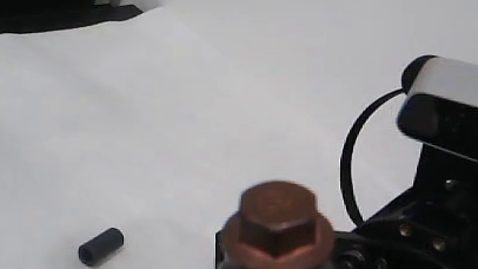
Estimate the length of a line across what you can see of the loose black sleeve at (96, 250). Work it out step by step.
Physical size ≈ 3.5 cm
Edges: (81, 260), (121, 235)
Size in the image = sqrt((121 - 81)^2 + (260 - 235)^2) = 47 px
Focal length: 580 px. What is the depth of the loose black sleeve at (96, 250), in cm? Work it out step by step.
Distance from the camera = focal length * physical size / size in the image = 580 * 3.5 / 47 = 43.2 cm
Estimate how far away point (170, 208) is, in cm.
53.2
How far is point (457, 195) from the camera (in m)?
0.21
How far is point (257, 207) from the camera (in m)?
0.09
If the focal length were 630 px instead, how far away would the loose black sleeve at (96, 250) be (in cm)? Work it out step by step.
Distance from the camera = focal length * physical size / size in the image = 630 * 3.5 / 47 = 46.9 cm
